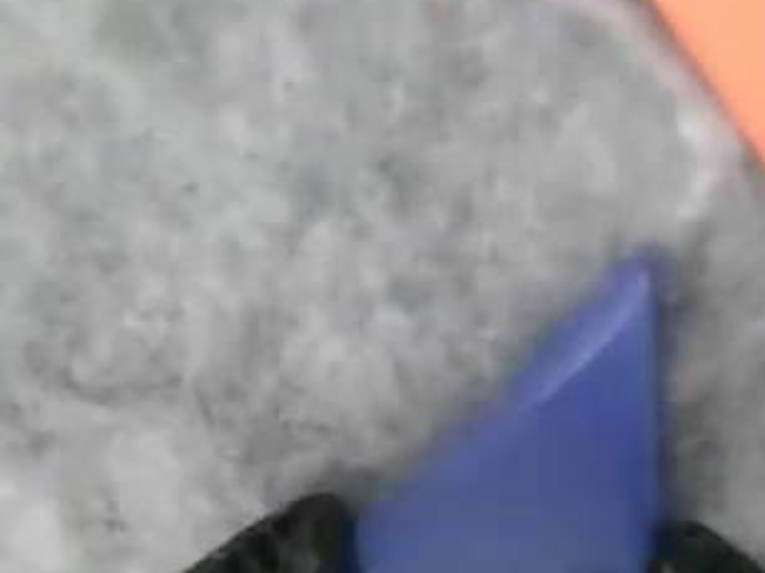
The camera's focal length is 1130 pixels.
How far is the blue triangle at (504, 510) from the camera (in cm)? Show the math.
Physical size ≈ 3.1 cm
Edge pixels: (373, 503), (659, 520)
Size in the image = sqrt((659 - 373)^2 + (520 - 503)^2) = 287 px
Distance = focal length * physical size / size in the image = 1130 * 3.1 / 287 = 12.2 cm
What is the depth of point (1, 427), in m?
0.124
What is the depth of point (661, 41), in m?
0.103
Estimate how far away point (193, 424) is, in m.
0.123
